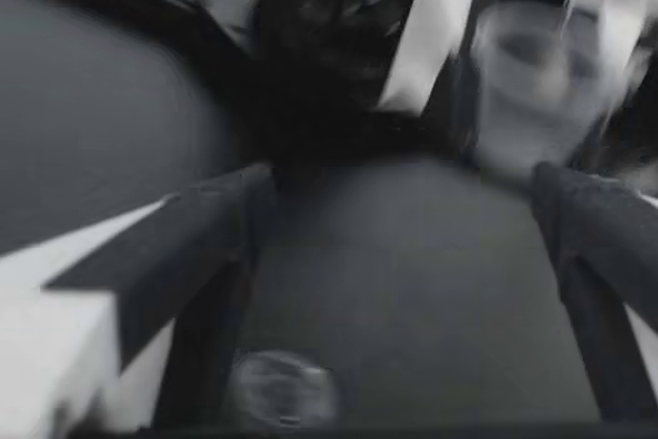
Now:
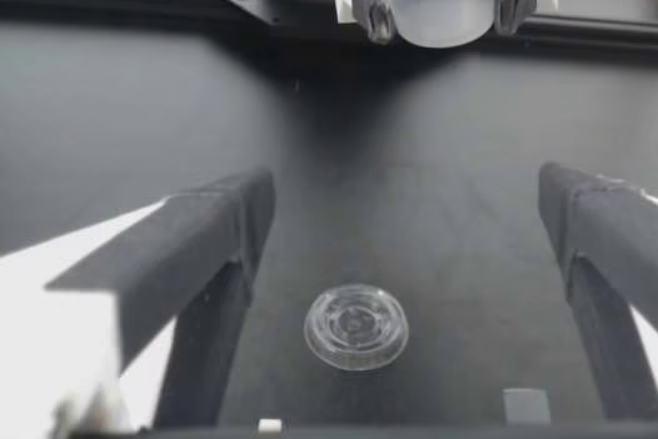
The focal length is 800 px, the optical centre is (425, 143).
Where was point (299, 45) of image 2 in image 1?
[273, 93]
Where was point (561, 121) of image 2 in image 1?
[501, 247]
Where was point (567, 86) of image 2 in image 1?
[512, 215]
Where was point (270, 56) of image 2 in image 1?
[243, 95]
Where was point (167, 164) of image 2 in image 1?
[116, 171]
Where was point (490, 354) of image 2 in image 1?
out of view
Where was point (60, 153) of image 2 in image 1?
[10, 124]
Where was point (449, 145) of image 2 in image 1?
[395, 238]
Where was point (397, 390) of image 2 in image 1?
out of view
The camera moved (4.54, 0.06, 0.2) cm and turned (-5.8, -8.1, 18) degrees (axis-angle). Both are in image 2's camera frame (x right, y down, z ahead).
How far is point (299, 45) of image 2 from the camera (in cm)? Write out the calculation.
Match in image 1: (273, 93)
Lens distortion: small
With the camera's turn undone = (273, 93) rotated by (5.8, 8.1, -18) degrees = (365, 45)
Disparity in x = 365 - 299 = 66 px
Pixels from centre = 365 - 425 = -60 px
Depth = (focal length * move right - pixels from centre * move ahead) / disparity = (800 * 4.54 - (-60) * 0.2) / 66 = (3632 - (-12)) / 66 = 3644 / 66 = 55.2 cm
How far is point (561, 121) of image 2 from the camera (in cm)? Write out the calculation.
Match in image 1: (501, 247)
Lens distortion: small
With the camera's turn undone = (501, 247) rotated by (5.8, 8.1, -18) degrees = (631, 121)
Disparity in x = 631 - 561 = 70 px
Pixels from centre = 631 - 425 = 206 px
Depth = (focal length * move right - pixels from centre * move ahead) / disparity = (800 * 4.54 - 206 * 0.2) / 70 = (3632 - 41.2) / 70 = 3590.8 / 70 = 51.3 cm
